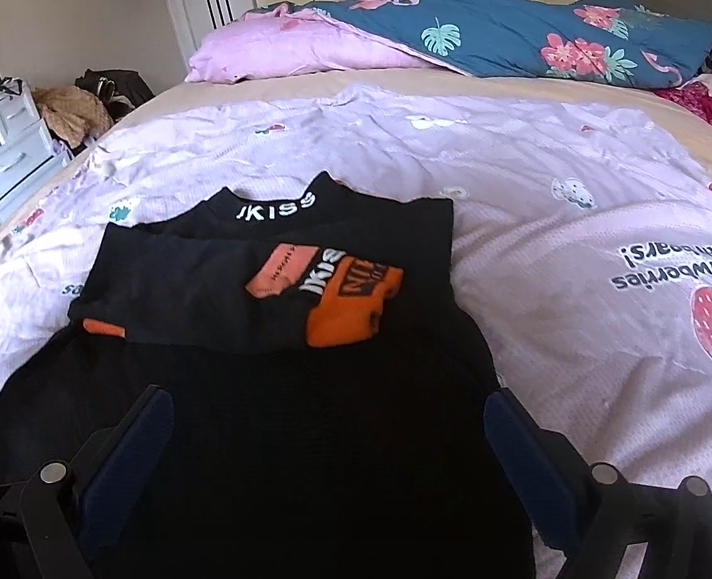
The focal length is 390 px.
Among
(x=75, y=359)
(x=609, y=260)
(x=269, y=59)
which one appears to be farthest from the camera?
(x=269, y=59)

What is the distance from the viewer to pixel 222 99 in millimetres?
974

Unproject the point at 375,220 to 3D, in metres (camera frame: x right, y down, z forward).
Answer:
(0.020, -0.068, 0.377)

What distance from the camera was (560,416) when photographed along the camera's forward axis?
7.96 inches

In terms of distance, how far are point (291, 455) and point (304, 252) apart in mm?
190

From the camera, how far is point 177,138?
661 mm

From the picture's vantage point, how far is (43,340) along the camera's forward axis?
312 mm

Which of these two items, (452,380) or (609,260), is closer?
(452,380)

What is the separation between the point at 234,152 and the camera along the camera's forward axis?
57.3 cm

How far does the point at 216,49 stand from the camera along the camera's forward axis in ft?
3.56

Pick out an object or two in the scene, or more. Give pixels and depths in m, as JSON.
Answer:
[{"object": "pink bedsheet", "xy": [584, 223], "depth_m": 0.341}, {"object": "bed", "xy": [552, 173], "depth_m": 0.432}]

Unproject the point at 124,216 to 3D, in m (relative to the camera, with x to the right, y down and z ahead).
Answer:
(-0.330, -0.104, 0.472)

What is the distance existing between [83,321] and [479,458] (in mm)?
354

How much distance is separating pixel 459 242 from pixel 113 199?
0.53 meters

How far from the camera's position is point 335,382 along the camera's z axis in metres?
0.24

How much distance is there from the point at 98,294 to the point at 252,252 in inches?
6.72

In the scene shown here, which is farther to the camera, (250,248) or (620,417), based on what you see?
(250,248)

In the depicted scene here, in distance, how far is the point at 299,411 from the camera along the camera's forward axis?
0.23 metres
